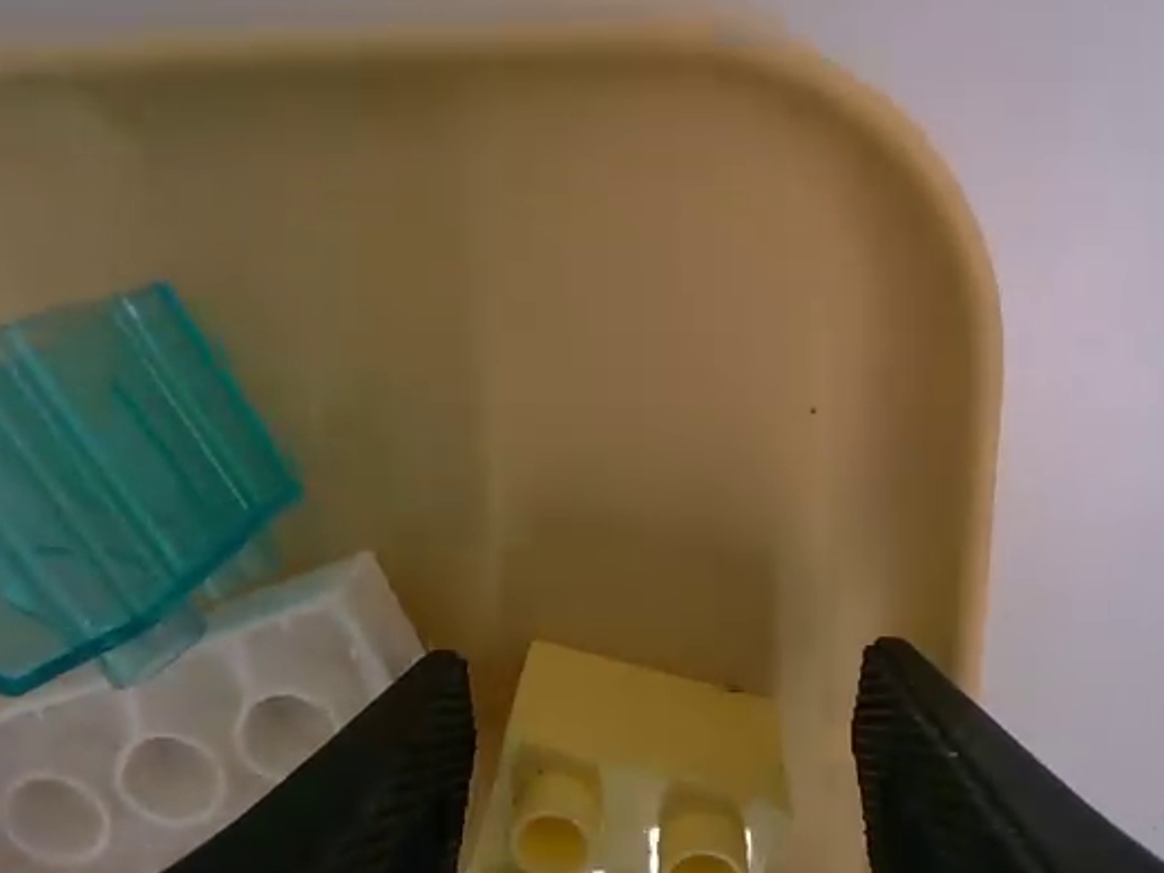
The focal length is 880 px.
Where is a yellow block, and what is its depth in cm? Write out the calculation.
Pixel: (655, 717)
Endpoints: (499, 771), (774, 841)
Size in pixels = sqrt((774 - 499)^2 + (841 - 771)^2) = 284 px
Real size: about 3.0 cm
Depth = focal length * real size / size in pixels = 880 * 3.0 / 284 = 9.3 cm
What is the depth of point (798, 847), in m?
0.12
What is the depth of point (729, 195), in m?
0.10
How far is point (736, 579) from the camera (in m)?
0.11
